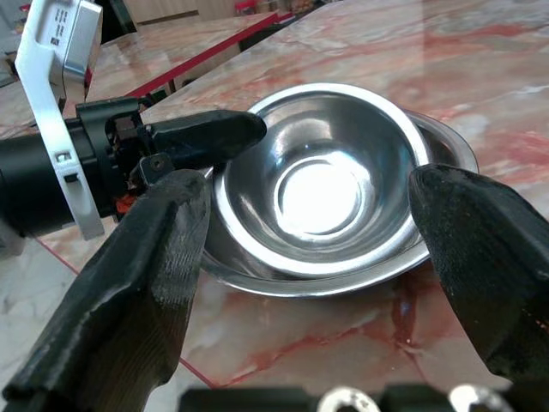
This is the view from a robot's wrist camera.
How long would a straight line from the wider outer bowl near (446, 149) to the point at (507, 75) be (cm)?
Around 22.8 centimetres.

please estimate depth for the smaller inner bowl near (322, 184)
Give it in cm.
I'd say 21.3 centimetres.

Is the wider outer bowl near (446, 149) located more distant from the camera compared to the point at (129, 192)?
yep

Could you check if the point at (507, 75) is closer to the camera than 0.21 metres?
nope

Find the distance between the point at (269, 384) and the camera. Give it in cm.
16.5 centimetres or so.

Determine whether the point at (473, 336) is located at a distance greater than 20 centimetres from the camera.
nope

